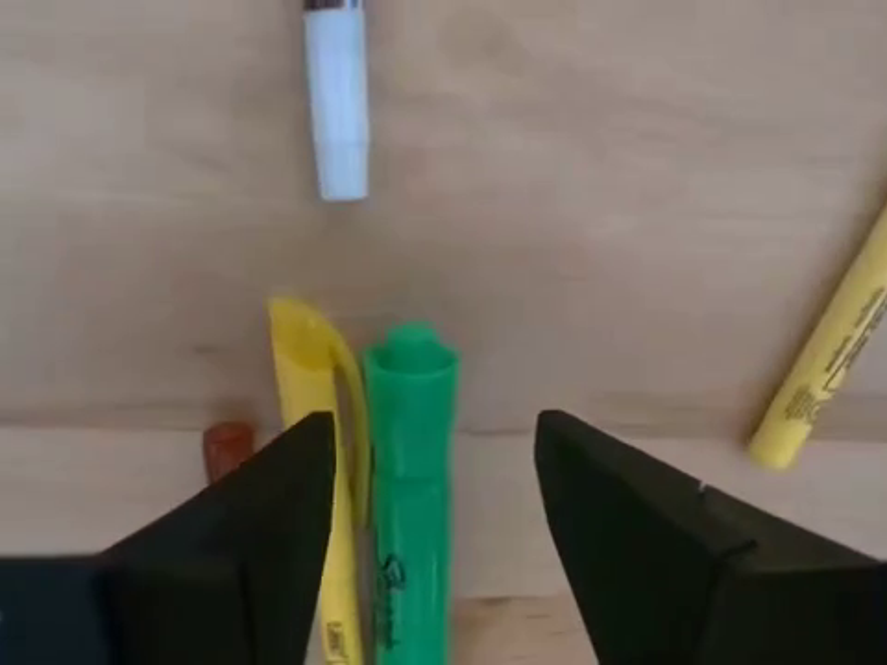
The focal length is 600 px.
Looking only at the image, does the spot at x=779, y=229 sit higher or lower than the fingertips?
Higher
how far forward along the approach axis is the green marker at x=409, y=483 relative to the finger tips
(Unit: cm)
Around 0.8 centimetres
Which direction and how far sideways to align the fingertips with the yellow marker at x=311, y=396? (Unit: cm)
Left by 2.5 centimetres
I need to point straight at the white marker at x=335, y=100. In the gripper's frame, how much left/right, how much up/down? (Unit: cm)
Left by 1.9 centimetres and up by 5.9 centimetres
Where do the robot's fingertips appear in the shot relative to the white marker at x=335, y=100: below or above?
Below
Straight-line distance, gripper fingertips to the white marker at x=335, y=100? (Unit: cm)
Around 6.4 centimetres
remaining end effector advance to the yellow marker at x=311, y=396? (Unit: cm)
Around 0.9 centimetres
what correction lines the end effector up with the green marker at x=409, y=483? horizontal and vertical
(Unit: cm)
Left by 0.5 centimetres and down by 1.4 centimetres
